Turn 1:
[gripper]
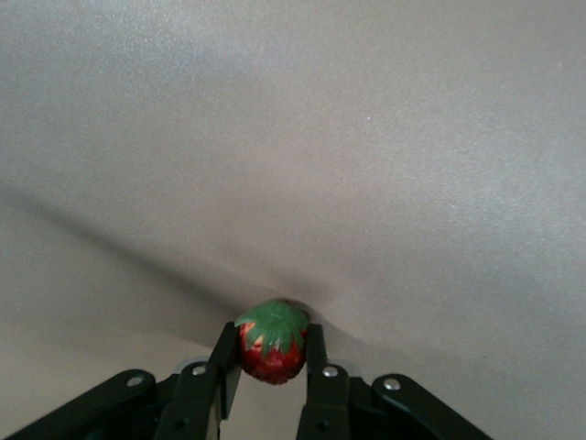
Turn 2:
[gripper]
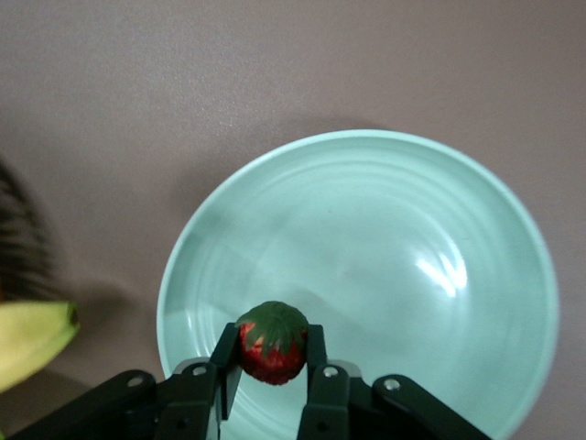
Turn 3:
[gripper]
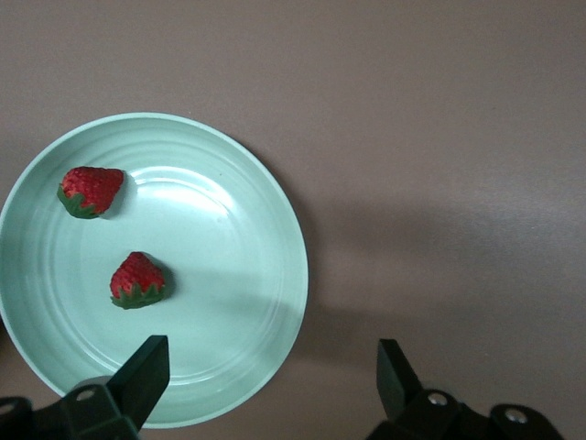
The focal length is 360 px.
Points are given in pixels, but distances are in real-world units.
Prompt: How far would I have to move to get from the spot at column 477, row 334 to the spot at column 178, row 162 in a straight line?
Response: 23.1 centimeters

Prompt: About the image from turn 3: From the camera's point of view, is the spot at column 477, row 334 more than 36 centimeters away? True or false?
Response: false

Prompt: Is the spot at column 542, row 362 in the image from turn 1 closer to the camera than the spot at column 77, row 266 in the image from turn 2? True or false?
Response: true

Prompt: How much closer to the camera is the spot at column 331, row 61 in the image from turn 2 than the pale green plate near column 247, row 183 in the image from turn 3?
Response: 4.5 centimeters

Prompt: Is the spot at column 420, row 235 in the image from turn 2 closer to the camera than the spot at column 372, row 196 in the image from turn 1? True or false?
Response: false

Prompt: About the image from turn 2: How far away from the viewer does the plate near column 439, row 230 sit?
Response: 18.9 centimeters

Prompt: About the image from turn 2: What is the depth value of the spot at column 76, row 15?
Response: 17.4 centimeters

